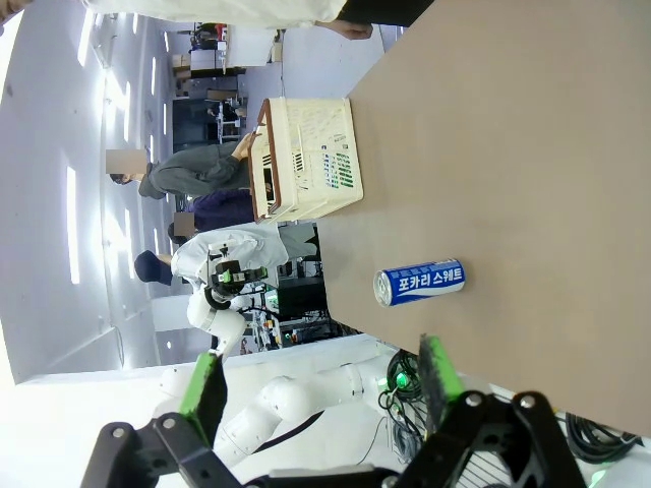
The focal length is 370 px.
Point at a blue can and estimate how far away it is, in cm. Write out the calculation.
Pixel: (410, 284)
Edge pixels: (416, 265), (422, 298)
Size in the image = √((422 − 416)² + (298 − 265)²) = 34 px
Physical size ≈ 4.8 cm
Distance = focal length × physical size ÷ size in the image = 370 × 4.8 ÷ 34 = 52.2 cm
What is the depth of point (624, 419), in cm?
26.0
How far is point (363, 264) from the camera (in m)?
0.888
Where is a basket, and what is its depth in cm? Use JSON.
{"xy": [301, 149], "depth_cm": 78.7}
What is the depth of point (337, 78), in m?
2.831
